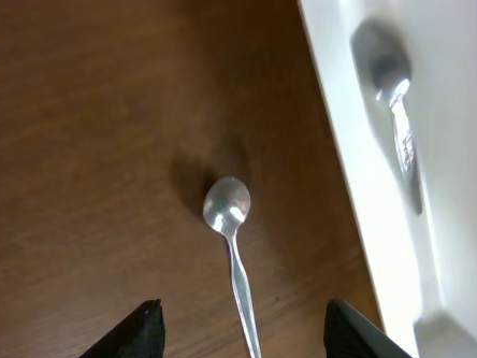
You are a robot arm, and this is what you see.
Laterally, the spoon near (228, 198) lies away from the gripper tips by 1.0 centimeters to the left.
